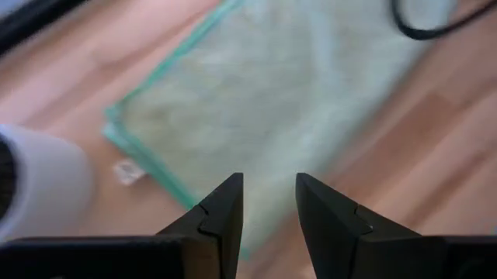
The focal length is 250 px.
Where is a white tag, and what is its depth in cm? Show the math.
Position in the image: (130, 173)
Opposite edges: (121, 161), (135, 181)
Size in pixels = √((135 - 121)² + (181 - 161)²) = 24 px
Real size ≈ 2.4 cm
Distance from the camera = focal length × real size / size in pixels = 250 × 2.4 / 24 = 25.0 cm
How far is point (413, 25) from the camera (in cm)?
28.0
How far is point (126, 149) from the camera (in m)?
0.244
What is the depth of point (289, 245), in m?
0.232
